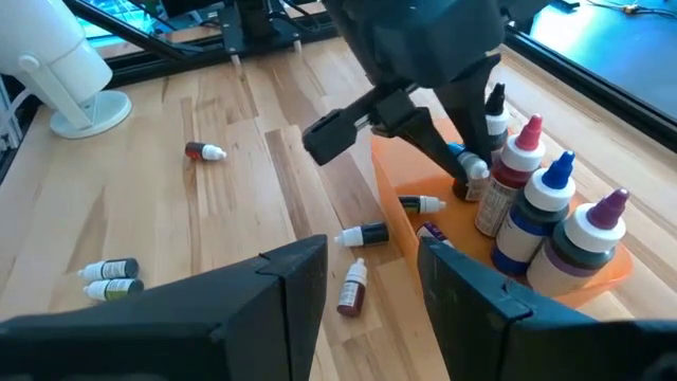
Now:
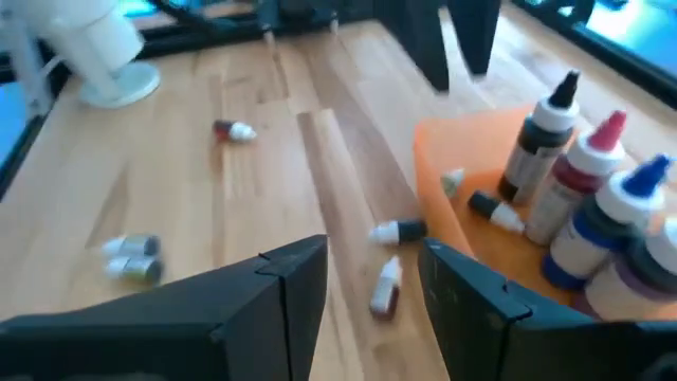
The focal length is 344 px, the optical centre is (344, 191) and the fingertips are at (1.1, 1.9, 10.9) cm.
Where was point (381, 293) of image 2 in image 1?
[348, 292]
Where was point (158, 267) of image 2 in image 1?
[138, 287]
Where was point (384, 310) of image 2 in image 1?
[352, 307]
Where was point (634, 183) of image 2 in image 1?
[550, 177]
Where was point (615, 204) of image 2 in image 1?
[538, 196]
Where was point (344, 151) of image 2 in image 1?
[311, 165]
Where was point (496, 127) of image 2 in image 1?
[446, 134]
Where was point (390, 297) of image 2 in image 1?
[357, 296]
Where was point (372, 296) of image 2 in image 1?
[340, 295]
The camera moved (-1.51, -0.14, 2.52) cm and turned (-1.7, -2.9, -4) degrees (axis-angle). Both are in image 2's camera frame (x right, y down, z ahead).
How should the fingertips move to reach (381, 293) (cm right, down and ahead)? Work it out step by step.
Match in image 1: (348, 292)
Lens distortion: small
Without the rotation = (348, 292) rotated by (1.7, 2.9, 4) degrees = (359, 282)
Shift in x = 359 - 381 = -22 px
Pixels from centre = 359 - 344 = 15 px
Depth = (focal length · move right - pixels from centre · move ahead) / shift = (344 · (-1.51) - 15 · 2.52) / (-22) = (-519.44 - 37.8) / (-22) = -557.24 / (-22) = 25.3 cm
Right of the camera = (x - centre x) · depth / focal length = (381 - 344) · 25.3 / 344 = 2.7 cm
Down from the camera = (y - centre y) · depth / focal length = (293 - 191) · 25.3 / 344 = 7.5 cm
From the fingertips = (right, down, depth) - fingertips = (2.7, 7.5, 25.3) - (1.1, 1.9, 10.9) = (1.6, 5.6, 14.4) cm
Between the fingers? no
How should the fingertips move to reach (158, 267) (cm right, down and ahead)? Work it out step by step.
Match in image 1: (138, 287)
Lens distortion: small
Without the rotation = (138, 287) rotated by (1.7, 2.9, 4) degrees = (157, 260)
Shift in y = 260 - 267 = -7 px, too small to triangulate
Depth ≈ 28.0 cm
Right of the camera ≈ -15.3 cm
Down from the camera ≈ 6.2 cm
From the fingertips = (right, down, depth) - fingertips = (-15.3, 6.2, 28.0) - (1.1, 1.9, 10.9) = (-16.4, 4.3, 17.1) cm
Between the fingers? no
